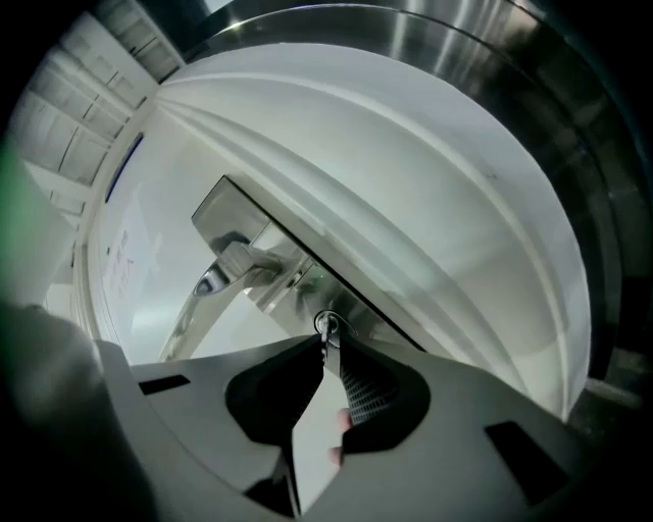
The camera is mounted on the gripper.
Question: How far does the lever handle seen at 215,277 lie from the point of view of this shot?
(a) 5.6 inches
(b) 2.8 inches
Answer: b

Question: How much distance separates the camera from the steel lock plate seen at 267,246?
(a) 1.3 inches
(b) 9.5 inches
(c) 4.9 inches
(d) 2.5 inches
Answer: c

Question: Distance between the lever handle seen at 215,277 and the steel lock plate seen at 267,246 please
(a) 4.1 inches
(b) 2.3 inches
(c) 7.4 inches
Answer: b

Question: Tell me the distance from the viewpoint to the spot at 346,214.
(a) 4.0 inches
(b) 8.7 inches
Answer: a

